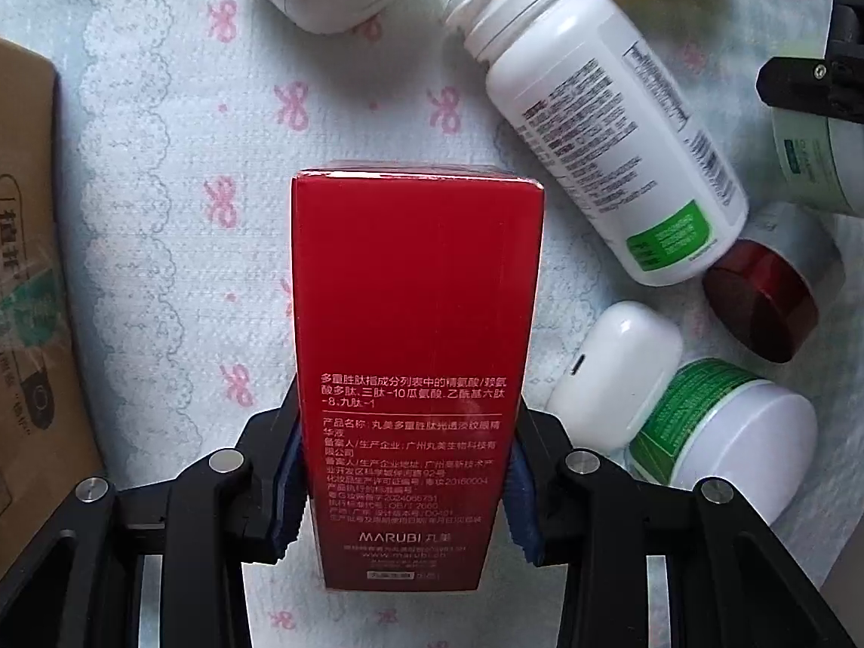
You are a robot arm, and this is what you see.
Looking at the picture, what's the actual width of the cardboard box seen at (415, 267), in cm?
3.9 cm
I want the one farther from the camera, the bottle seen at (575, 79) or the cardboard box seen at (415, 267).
The bottle
